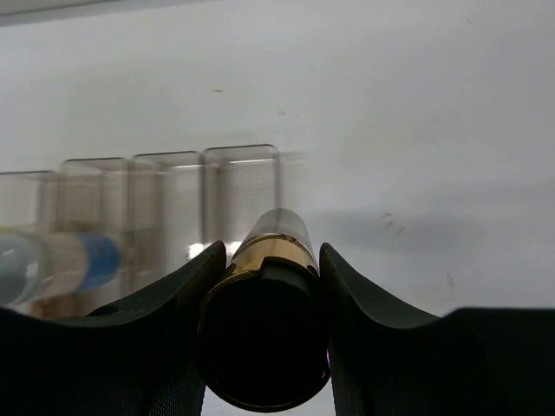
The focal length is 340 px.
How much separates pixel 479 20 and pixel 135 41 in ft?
1.363

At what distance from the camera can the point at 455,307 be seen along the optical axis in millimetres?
367

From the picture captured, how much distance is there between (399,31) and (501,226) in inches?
9.87

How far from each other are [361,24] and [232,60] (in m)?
0.159

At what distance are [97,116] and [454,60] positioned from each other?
0.435 m

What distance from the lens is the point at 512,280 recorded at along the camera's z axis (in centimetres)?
36.3

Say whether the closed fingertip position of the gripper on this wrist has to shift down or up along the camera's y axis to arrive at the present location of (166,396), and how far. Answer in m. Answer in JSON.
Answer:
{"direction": "down", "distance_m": 0.025}

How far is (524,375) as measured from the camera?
3.1cm

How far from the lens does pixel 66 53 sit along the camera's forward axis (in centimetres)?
43.5

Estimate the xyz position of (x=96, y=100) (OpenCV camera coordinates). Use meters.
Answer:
(-0.238, -0.133, 0.425)

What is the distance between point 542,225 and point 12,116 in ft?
2.131

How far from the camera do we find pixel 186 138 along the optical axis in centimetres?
41.0

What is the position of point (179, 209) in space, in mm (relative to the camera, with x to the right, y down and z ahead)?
(-125, 5, 405)

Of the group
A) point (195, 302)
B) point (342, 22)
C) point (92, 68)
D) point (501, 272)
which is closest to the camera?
point (195, 302)

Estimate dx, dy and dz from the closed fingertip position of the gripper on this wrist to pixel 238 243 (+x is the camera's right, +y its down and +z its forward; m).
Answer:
(-0.049, 0.024, 0.245)

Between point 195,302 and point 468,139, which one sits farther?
point 468,139

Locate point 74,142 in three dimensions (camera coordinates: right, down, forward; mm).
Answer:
(-266, -79, 424)

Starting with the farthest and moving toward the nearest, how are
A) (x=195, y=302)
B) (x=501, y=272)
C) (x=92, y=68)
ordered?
(x=92, y=68) > (x=501, y=272) > (x=195, y=302)

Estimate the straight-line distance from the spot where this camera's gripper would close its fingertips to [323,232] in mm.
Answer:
243

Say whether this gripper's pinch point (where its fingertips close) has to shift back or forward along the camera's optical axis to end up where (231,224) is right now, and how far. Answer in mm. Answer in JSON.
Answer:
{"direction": "forward", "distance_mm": 248}

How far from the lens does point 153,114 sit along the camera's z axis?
0.417m

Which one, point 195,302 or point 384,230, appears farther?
point 384,230

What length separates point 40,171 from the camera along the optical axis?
0.425 meters

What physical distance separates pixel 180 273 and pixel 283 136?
313 mm

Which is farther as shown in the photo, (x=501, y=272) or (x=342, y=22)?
(x=342, y=22)

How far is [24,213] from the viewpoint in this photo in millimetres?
423

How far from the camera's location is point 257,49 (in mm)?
410
